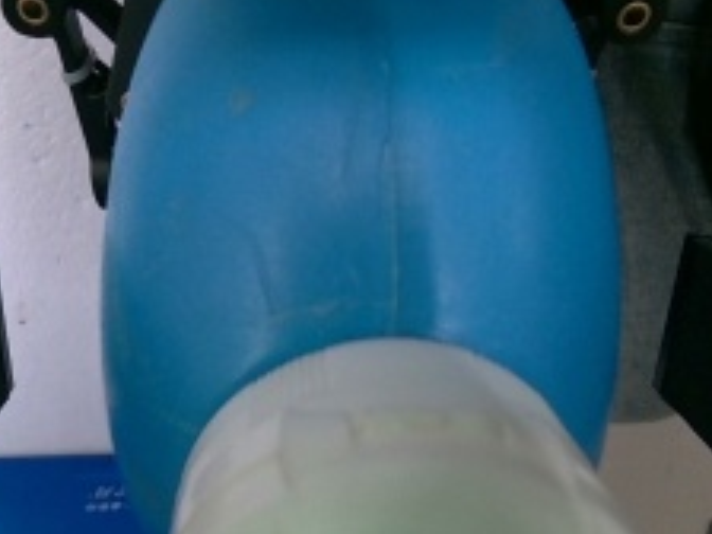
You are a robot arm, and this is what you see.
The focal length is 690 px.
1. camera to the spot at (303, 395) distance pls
roughly 6.2 centimeters
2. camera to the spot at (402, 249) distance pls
roughly 6.7 centimeters
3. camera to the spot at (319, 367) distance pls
roughly 6.5 centimeters
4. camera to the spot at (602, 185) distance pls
roughly 7.8 centimeters
